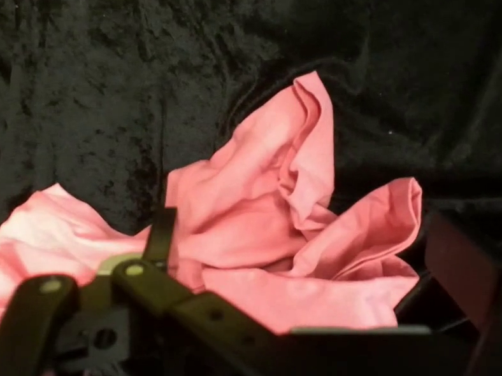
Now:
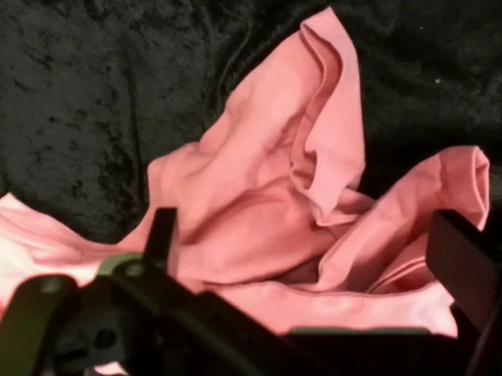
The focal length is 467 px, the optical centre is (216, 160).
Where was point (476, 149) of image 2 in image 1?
[412, 179]
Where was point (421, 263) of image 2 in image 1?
[368, 261]
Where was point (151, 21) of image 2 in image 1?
[184, 67]
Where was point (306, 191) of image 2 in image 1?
[288, 196]
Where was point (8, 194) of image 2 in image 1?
[56, 184]
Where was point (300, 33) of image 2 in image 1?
[293, 86]
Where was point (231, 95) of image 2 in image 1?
[238, 126]
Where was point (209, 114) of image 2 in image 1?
[219, 139]
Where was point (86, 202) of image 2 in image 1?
[113, 199]
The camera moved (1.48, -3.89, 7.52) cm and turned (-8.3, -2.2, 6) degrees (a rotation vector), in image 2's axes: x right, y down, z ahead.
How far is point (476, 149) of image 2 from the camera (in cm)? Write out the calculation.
Match in image 1: (412, 179)
Lens distortion: small
Corrected for the turn = (412, 179) rotated by (8.3, 2.2, -6) degrees = (432, 89)
Parallax in y = 89 − 149 = -60 px
Pixels from centre = 89 − 160 = -71 px
Depth = (focal length × move down − pixels from centre × move ahead) / parallax = (467 × (-3.89) − (-71) × 7.52) / (-60) = (-1816.63 − (-533.92)) / (-60) = -1282.71 / (-60) = 21.4 cm
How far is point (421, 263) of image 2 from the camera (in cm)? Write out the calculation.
Match in image 1: (368, 261)
Lens distortion: small
Corrected for the turn = (368, 261) rotated by (8.3, 2.2, -6) degrees = (391, 176)
Parallax in y = 176 − 263 = -87 px
Pixels from centre = 176 − 160 = 16 px
Depth = (focal length × move down − pixels from centre × move ahead) / parallax = (467 × (-3.89) − 16 × 7.52) / (-87) = (-1816.63 − 120.32) / (-87) = -1936.95 / (-87) = 22.3 cm
